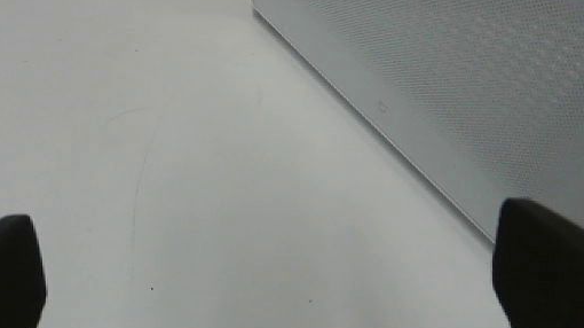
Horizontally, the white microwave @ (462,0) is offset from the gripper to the right.
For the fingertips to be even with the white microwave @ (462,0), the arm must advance 23cm.
